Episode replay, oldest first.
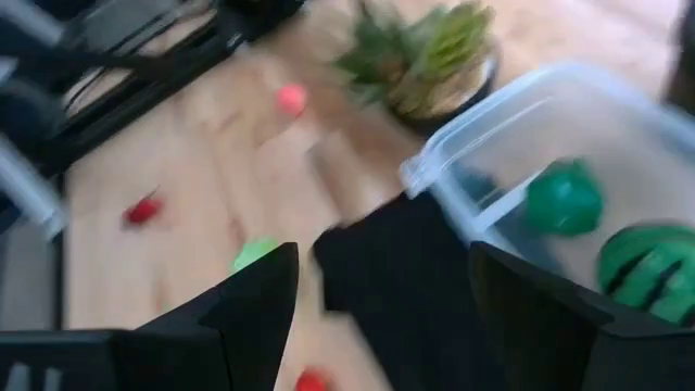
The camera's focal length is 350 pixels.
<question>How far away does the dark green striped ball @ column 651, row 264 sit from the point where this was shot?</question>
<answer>around 0.179 metres</answer>
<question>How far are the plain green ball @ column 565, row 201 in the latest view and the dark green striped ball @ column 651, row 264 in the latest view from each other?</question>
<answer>around 0.060 metres</answer>
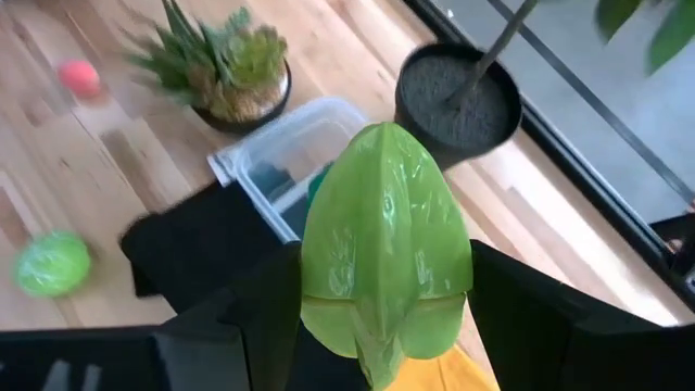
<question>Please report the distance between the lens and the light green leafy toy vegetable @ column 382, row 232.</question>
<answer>around 0.086 metres</answer>
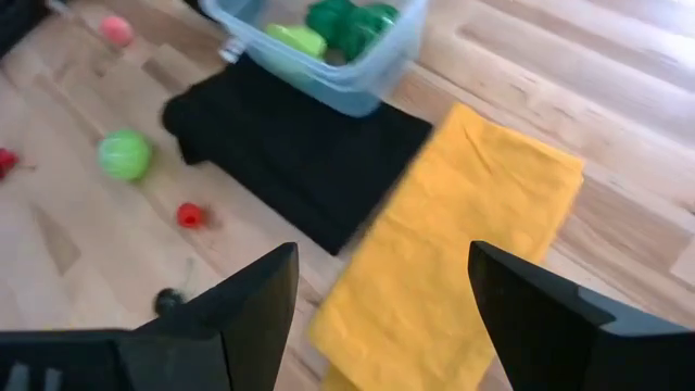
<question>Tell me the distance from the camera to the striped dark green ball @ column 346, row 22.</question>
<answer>around 0.301 metres</answer>
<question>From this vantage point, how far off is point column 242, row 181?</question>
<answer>around 0.326 metres</answer>
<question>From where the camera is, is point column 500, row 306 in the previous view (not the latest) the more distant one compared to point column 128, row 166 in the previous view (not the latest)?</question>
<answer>no</answer>
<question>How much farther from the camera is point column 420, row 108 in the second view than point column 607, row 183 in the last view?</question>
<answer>0.059 metres</answer>
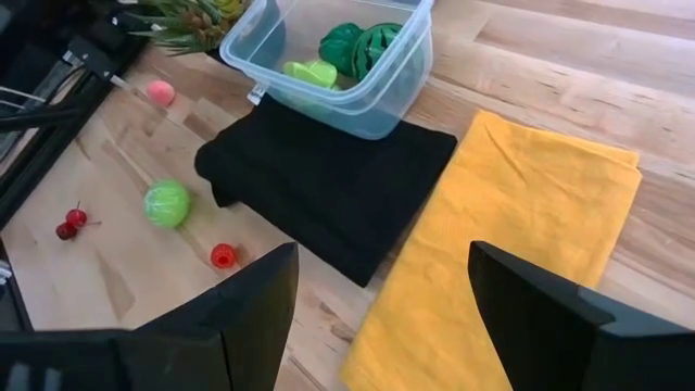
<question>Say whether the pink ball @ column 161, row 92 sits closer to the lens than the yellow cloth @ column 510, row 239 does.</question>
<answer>no</answer>
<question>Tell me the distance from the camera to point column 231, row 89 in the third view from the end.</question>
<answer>around 0.313 metres</answer>
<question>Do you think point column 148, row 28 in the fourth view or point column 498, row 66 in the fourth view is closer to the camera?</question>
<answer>point column 498, row 66 in the fourth view</answer>
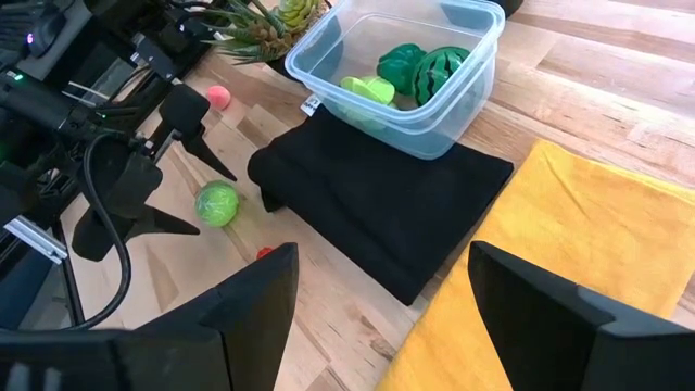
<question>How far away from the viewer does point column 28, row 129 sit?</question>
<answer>around 0.235 metres</answer>
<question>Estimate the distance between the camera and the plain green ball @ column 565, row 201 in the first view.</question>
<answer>around 0.227 metres</answer>
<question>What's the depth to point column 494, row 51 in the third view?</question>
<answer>around 0.327 metres</answer>
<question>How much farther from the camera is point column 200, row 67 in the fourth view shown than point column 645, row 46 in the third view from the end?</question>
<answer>0.198 metres</answer>
